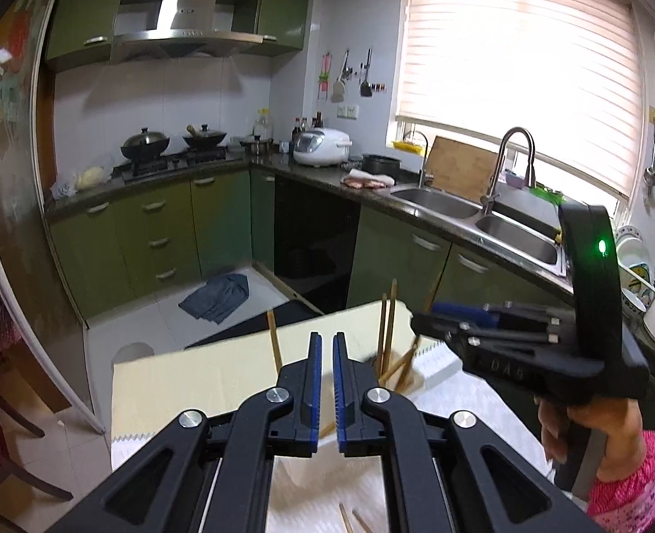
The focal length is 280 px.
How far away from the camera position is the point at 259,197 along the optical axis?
1.628 m

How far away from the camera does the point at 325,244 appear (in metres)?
1.315

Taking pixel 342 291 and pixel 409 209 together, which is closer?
pixel 409 209

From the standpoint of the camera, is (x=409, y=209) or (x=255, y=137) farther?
(x=255, y=137)

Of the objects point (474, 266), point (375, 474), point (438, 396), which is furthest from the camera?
point (474, 266)

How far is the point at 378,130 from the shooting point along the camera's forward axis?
4.994ft

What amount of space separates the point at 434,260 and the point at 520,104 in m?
0.957

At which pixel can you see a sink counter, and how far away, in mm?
[485, 222], 987 mm

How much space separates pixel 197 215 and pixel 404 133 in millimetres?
1328

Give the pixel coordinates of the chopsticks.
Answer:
(390, 325)

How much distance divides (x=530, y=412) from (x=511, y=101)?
4.542 feet

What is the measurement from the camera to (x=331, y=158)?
1.438 m

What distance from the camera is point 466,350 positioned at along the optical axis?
0.425 ft

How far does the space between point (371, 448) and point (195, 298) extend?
70.80 inches

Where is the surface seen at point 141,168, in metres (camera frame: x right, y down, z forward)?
(-1.094, -0.587, 1.284)

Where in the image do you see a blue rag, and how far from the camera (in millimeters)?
(216, 296), 1675 millimeters

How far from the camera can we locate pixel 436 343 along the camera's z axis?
0.499 m

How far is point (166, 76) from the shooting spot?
1335mm

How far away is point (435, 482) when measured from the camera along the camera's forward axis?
0.143 feet

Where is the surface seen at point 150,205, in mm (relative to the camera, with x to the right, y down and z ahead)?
(-962, -340, 1263)
